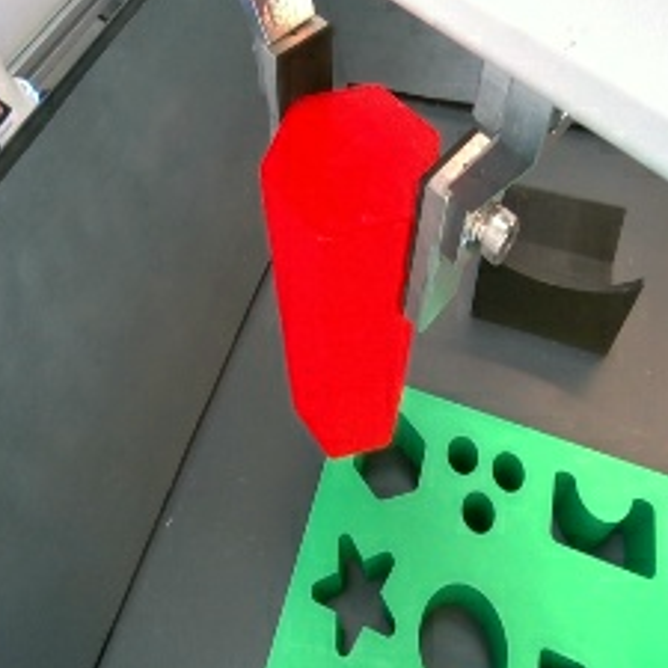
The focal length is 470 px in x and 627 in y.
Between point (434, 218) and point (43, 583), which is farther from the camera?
point (43, 583)

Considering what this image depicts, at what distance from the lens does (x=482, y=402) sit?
40.3 cm

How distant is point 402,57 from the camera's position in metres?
0.572

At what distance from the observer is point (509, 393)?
15.89 inches

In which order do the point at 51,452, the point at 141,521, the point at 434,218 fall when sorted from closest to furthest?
the point at 434,218
the point at 51,452
the point at 141,521

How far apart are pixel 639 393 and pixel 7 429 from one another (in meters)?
0.492

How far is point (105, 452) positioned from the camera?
0.363 meters

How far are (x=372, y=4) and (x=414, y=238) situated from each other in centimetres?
54.0

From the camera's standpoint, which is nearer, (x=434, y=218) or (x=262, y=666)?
(x=434, y=218)

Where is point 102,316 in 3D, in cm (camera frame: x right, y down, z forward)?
(-18.8, -1.1, 37.4)

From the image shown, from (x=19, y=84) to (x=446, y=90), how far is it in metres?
0.492

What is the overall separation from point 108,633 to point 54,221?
0.243 meters

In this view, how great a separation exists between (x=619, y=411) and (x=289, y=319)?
34.6cm

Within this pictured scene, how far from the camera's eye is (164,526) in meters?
0.386

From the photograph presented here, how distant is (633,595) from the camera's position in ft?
0.934

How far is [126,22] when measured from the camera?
1.385 ft

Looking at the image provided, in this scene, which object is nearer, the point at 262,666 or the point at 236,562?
the point at 262,666

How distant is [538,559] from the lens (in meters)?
0.299

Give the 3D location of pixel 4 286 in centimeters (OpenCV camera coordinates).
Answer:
(-24.0, -2.6, 33.2)

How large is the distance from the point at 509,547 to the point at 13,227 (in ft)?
1.284

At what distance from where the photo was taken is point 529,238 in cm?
46.0

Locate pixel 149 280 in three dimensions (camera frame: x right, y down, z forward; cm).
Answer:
(-16.1, -3.5, 40.3)

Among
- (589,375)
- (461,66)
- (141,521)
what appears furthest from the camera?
(461,66)
